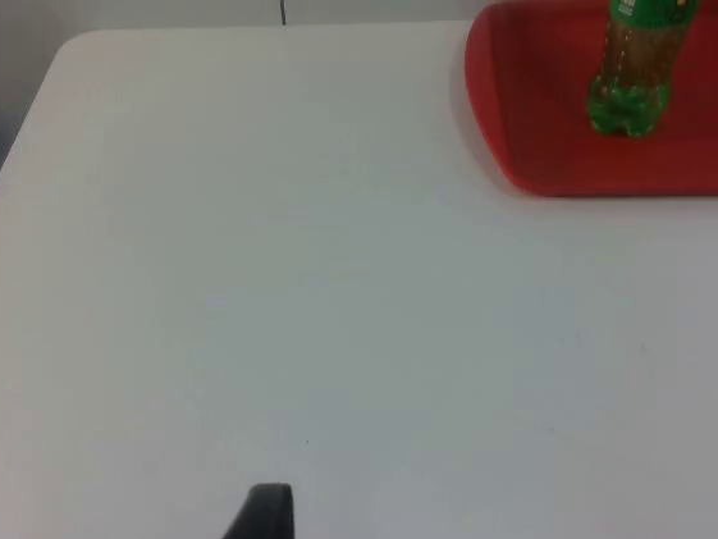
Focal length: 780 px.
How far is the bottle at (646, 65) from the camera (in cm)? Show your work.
Physical span ≈ 4.8 cm
Edges: (605, 55), (671, 72)
Span in pixels = √((671 - 605)² + (72 - 55)²) = 68 px
Distance from the camera = focal length · physical span / span in pixels = 780 · 4.8 / 68 = 55.1 cm
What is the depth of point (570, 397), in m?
0.464
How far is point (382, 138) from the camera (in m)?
0.630
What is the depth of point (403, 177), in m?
0.599
